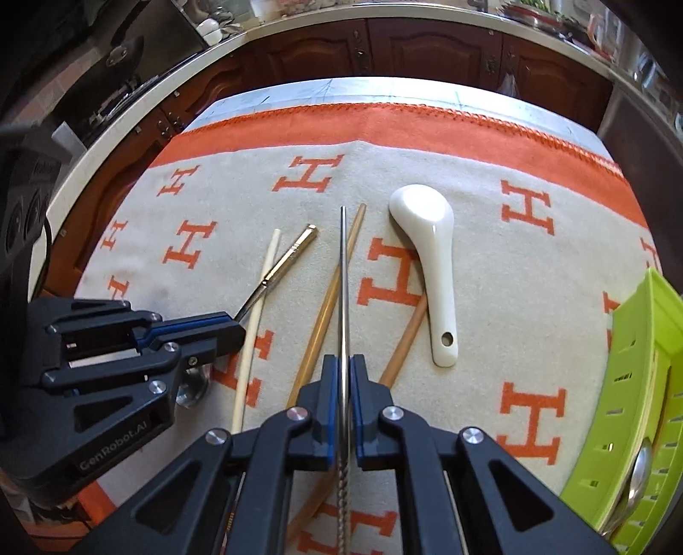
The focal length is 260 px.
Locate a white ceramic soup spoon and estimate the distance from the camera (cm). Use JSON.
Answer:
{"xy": [431, 256], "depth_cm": 13.0}

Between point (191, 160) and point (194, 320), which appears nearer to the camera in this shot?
point (194, 320)

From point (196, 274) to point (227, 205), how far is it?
6.6cm

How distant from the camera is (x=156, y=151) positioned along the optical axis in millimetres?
370

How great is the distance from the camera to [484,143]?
0.595ft

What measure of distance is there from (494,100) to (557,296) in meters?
0.28

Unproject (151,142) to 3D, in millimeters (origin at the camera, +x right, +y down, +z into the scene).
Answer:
(-381, -302, 350)

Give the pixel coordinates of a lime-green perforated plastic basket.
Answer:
[640, 384]

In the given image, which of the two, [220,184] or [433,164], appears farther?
[220,184]

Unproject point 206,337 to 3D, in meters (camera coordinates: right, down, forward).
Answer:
(-0.070, 0.022, 0.120)

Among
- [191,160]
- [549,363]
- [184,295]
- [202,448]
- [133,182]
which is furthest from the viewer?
[133,182]

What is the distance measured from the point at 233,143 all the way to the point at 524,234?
0.972 feet

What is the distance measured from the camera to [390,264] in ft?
0.49

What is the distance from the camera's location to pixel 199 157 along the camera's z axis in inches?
9.70

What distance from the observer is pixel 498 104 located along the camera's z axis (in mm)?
218

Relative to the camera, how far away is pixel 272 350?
0.456 ft

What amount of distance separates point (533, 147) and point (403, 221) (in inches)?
7.31

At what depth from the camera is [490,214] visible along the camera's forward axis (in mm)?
151

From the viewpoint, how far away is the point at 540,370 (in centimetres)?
10.8
